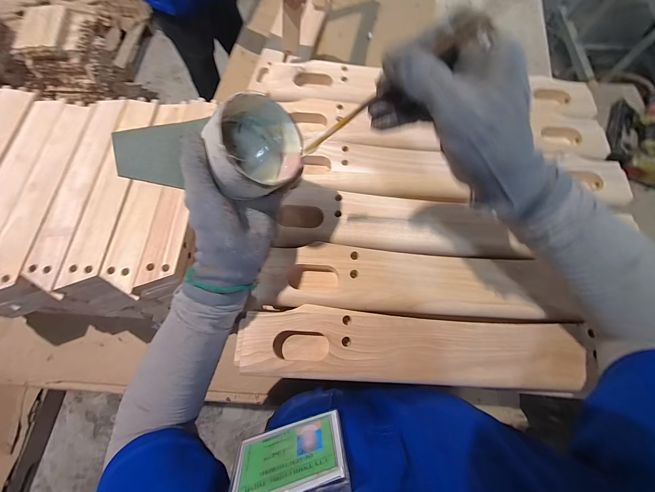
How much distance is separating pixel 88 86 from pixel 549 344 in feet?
6.143

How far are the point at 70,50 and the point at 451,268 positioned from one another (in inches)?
67.51

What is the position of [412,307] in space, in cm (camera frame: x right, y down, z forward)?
(9.5, 6.8, 31.6)

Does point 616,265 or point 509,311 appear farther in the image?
point 509,311

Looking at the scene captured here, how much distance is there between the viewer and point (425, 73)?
0.175 m

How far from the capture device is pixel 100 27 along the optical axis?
171.5 cm

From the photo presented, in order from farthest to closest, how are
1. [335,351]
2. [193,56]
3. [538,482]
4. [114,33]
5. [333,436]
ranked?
[114,33] > [193,56] > [335,351] > [333,436] > [538,482]

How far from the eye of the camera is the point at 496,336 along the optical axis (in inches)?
12.07

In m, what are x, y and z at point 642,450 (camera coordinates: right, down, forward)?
(0.205, 0.133, 0.184)

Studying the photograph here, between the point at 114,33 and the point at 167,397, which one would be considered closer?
the point at 167,397

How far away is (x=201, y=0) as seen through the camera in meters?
0.970

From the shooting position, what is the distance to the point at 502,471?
0.208m

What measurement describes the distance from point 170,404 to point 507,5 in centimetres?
136.1

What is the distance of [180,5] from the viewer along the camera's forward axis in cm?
90.6

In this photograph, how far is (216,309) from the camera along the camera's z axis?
0.869 ft

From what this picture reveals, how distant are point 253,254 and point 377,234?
0.153m

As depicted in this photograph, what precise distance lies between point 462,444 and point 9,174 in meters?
0.616

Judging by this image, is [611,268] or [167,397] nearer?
[611,268]

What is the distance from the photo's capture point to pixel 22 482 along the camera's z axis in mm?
1076

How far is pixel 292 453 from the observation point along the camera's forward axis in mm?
246

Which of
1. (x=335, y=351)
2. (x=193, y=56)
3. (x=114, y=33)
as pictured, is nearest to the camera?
(x=335, y=351)

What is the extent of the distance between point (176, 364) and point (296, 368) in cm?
11.4

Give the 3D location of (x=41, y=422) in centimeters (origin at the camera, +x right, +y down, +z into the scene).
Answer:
(-114.2, 70.5, 113.2)
